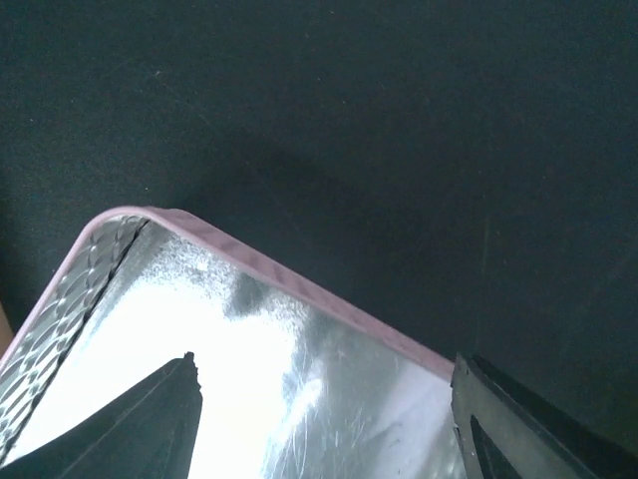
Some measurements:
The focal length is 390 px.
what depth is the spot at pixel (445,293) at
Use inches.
6.3 inches
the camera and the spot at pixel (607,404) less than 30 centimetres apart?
yep
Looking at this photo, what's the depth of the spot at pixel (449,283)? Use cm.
16.0 centimetres
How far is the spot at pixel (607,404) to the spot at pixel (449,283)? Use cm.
9.4 centimetres
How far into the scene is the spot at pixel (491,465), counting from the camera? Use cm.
7.8 centimetres
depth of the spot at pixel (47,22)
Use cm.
13.7 centimetres
